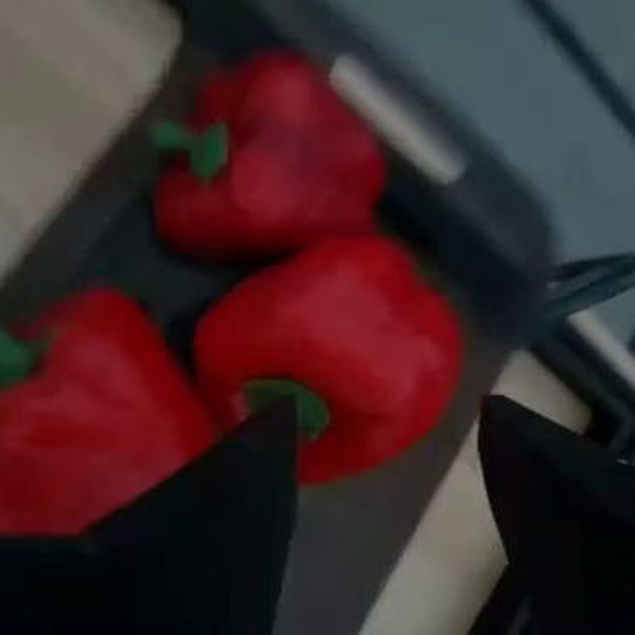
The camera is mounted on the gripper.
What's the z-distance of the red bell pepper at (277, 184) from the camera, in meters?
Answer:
0.176 m
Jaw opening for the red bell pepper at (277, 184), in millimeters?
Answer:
72 mm
